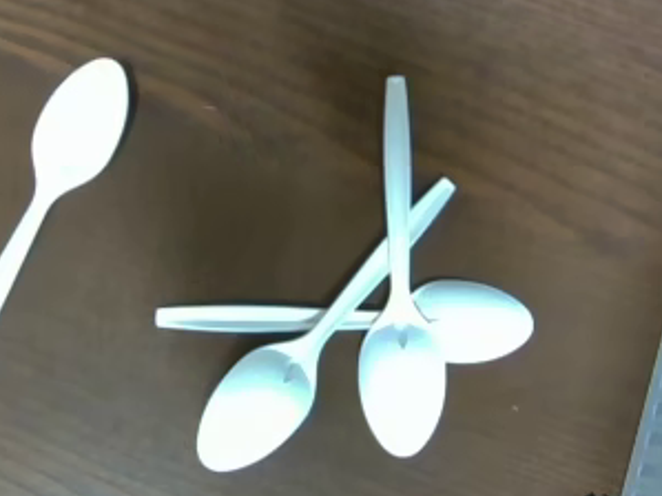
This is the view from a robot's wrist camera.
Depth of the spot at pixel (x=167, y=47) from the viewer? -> about 34 cm
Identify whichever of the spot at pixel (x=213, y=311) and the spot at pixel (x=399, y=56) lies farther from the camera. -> the spot at pixel (x=399, y=56)
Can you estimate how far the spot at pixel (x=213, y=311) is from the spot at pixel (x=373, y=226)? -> about 8 cm
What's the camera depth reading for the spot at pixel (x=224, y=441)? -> about 29 cm
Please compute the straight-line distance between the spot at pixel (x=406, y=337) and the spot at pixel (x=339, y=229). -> about 6 cm
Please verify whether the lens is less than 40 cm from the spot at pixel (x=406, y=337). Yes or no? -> yes
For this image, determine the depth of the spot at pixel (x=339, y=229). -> about 33 cm
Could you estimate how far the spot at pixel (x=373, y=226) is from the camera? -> about 34 cm
